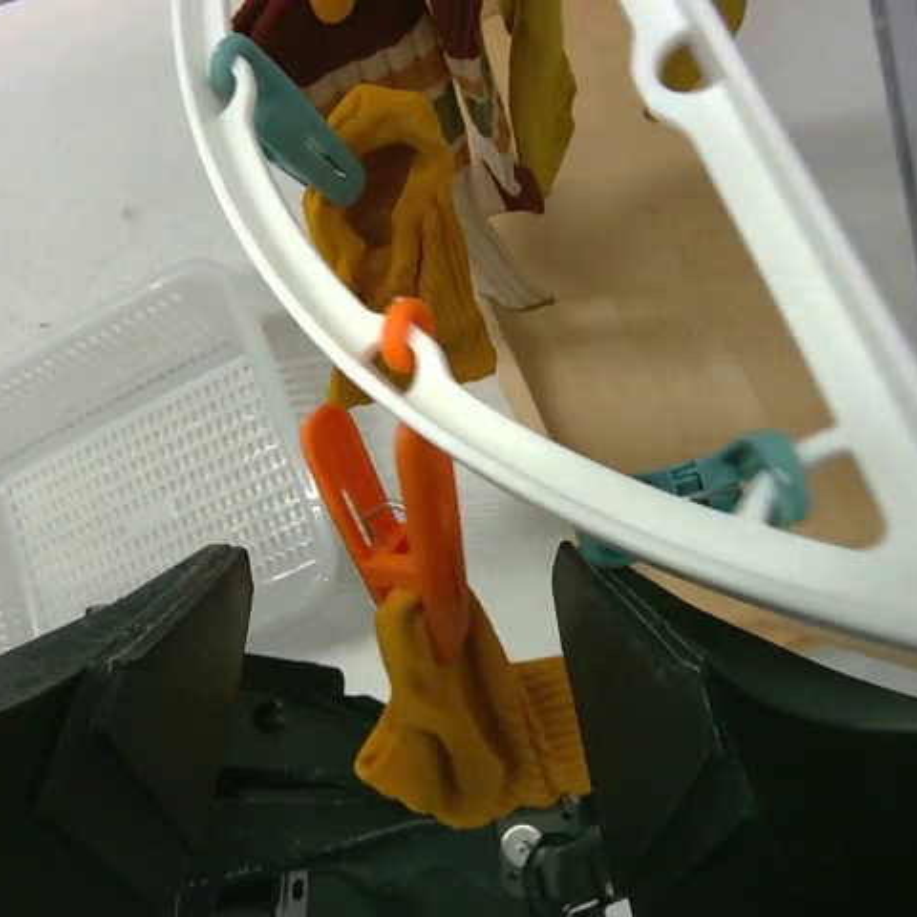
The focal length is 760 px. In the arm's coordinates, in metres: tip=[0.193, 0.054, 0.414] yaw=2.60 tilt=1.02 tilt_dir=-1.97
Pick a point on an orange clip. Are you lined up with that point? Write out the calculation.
Orange clip: at (421, 568)
Spot straight below the gripper: (388, 550)
Gap right in the picture ≈ 0.009 m
Gap up in the picture ≈ -0.004 m
Picture right, in the arm's axes = (cos(yaw), sin(yaw)) = (cos(2.60), sin(2.60)) = (-0.857, 0.516)
Picture up, in the arm's axes = (-sin(yaw), cos(yaw)) = (-0.516, -0.857)
Move = gap right × picture right + gap up × picture up = 0.009 × (-0.857, 0.516) + (-0.004) × (-0.516, -0.857) = (-0.006, 0.008) m
New position = tip + move = (0.193, 0.054) + (-0.006, 0.008) = (0.187, 0.062) m
Length of the move = √((-0.006)² + 0.008²) = 0.010 m
Lined up (within 0.02 m)? 0.010 < 0.02, so yes
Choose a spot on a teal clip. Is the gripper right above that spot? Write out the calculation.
Teal clip: at (298, 142)
Spot straight below the gripper: (388, 550)
Gap right in the picture ≈ -0.015 m
Gap up in the picture ≈ 0.082 m
Picture right, in the arm's axes = (cos(yaw), sin(yaw)) = (cos(2.60), sin(2.60)) = (-0.857, 0.516)
Picture up, in the arm's axes = (-sin(yaw), cos(yaw)) = (-0.516, -0.857)
Move = gap right × picture right + gap up × picture up = -0.015 × (-0.857, 0.516) + 0.082 × (-0.516, -0.857) = (-0.029, -0.078) m
New position = tip + move = (0.193, 0.054) + (-0.029, -0.078) = (0.164, -0.024) m
Length of the move = √((-0.029)² + (-0.078)²) = 0.083 m
Lined up (within 0.02 m)? 0.083 ≥ 0.02, so no
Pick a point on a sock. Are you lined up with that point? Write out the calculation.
Sock: at (396, 243)
Spot straight below the gripper: (388, 550)
Gap right in the picture ≈ -0.001 m
Gap up in the picture ≈ 0.070 m
Picture right, in the arm's axes = (cos(yaw), sin(yaw)) = (cos(2.60), sin(2.60)) = (-0.857, 0.516)
Picture up, in the arm's axes = (-sin(yaw), cos(yaw)) = (-0.516, -0.857)
Move = gap right × picture right + gap up × picture up = -0.001 × (-0.857, 0.516) + 0.070 × (-0.516, -0.857) = (-0.035, -0.061) m
New position = tip + move = (0.193, 0.054) + (-0.035, -0.061) = (0.158, -0.007) m
Length of the move = √((-0.035)² + (-0.061)²) = 0.070 m
Lined up (within 0.02 m)? 0.070 ≥ 0.02, so no
